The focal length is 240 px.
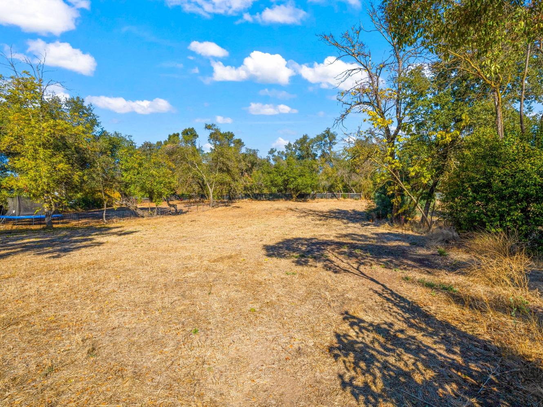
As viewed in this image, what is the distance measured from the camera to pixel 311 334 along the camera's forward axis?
414 centimetres

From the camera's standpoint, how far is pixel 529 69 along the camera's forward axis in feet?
33.1

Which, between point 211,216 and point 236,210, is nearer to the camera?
point 211,216

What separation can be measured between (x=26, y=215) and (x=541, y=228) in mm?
26678

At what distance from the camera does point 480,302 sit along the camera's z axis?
4.73 metres

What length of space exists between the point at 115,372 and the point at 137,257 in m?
6.36

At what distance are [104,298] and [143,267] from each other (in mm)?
2147

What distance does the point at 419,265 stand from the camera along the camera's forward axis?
7171mm

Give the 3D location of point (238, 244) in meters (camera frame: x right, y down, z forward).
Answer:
(-1.47, 1.83, 10.83)

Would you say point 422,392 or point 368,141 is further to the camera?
point 368,141

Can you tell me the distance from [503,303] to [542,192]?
385 cm

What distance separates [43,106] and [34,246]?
9212mm

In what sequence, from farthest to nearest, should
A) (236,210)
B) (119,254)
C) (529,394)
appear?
(236,210) → (119,254) → (529,394)

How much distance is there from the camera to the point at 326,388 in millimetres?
2981

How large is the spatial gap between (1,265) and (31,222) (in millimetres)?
14647

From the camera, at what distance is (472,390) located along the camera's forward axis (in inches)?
108

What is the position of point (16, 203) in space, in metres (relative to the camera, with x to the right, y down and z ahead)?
(-17.85, 0.00, 17.65)

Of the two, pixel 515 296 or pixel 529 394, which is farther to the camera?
pixel 515 296

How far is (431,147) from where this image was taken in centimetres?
1129

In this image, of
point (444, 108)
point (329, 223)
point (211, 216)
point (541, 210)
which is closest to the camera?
point (541, 210)

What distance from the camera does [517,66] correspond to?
9712mm

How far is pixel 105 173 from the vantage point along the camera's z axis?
18.9 meters

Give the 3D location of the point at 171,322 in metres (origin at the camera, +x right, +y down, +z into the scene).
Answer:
(-1.88, 2.25, 4.66)
